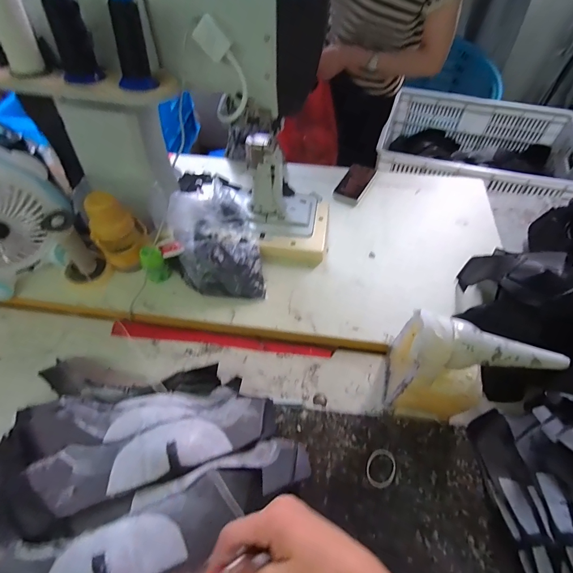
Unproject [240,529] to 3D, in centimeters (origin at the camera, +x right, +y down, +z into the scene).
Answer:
(-3.5, 18.5, 26.3)

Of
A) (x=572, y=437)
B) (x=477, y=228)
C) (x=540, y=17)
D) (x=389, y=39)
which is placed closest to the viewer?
(x=572, y=437)

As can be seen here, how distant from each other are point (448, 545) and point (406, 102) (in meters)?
1.298

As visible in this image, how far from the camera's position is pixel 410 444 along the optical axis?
550mm

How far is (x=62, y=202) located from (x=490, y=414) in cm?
89.2

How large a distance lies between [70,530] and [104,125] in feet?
2.208

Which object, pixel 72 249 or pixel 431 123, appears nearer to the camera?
pixel 72 249

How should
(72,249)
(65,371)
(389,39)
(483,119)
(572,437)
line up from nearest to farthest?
(572,437) < (65,371) < (72,249) < (389,39) < (483,119)

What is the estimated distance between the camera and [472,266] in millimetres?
702

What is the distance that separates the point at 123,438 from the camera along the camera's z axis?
45.1 cm

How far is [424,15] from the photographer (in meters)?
0.816

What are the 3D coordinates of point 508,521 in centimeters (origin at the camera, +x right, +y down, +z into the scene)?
(29.9, 31.7, 46.5)

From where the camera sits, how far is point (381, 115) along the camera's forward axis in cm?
108.9

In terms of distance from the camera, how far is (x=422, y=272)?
0.753 meters

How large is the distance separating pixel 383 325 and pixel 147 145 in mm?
599

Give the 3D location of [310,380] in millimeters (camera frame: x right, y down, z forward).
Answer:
(44, 174, 634)

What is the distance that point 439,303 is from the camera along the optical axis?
70.2 cm

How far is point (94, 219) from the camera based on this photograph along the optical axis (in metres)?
0.644

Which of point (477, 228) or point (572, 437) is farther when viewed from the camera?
point (477, 228)

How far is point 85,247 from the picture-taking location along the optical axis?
29.08 inches

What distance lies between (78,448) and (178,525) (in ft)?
0.537

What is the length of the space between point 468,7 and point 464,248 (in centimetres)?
122.5

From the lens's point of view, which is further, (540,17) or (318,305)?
(540,17)
